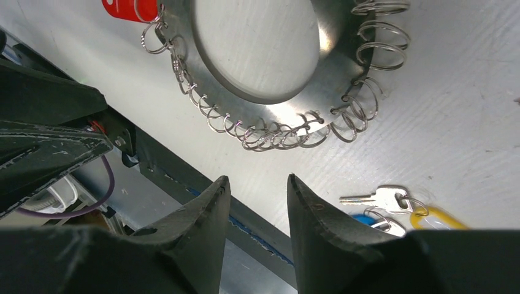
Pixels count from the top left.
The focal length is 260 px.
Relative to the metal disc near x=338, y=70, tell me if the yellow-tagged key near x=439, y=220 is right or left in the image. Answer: right
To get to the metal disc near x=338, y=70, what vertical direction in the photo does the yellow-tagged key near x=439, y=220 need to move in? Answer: up
